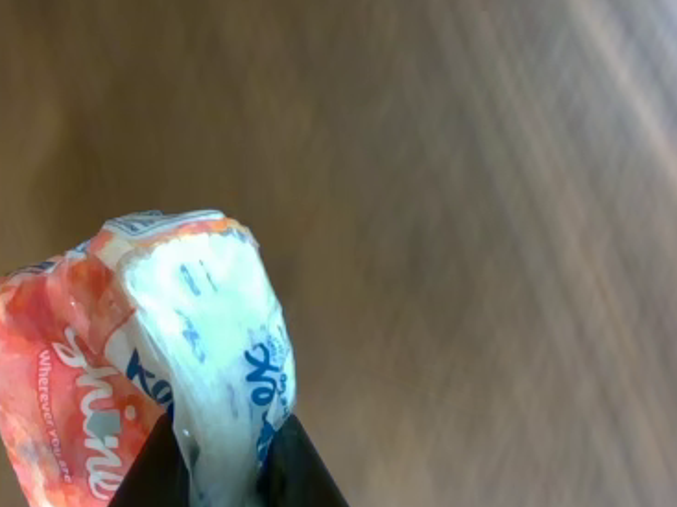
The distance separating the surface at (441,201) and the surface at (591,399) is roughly 2.0 inches.
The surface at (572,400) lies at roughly 5.2 inches from the camera.
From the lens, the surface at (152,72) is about 6.0 inches away.
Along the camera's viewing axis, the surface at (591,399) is 5.2 inches out.
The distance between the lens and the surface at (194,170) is 5.8 inches.
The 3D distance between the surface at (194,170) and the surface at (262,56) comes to 1.3 inches.
